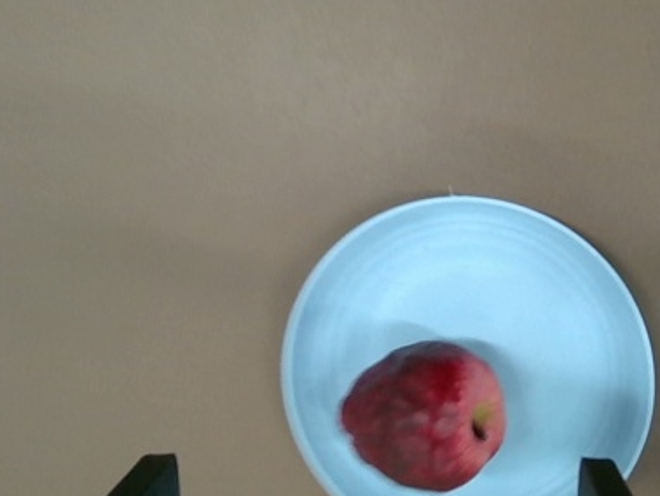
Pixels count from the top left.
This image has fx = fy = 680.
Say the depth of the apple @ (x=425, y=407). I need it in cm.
32.6
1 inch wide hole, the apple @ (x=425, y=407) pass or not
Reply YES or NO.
NO
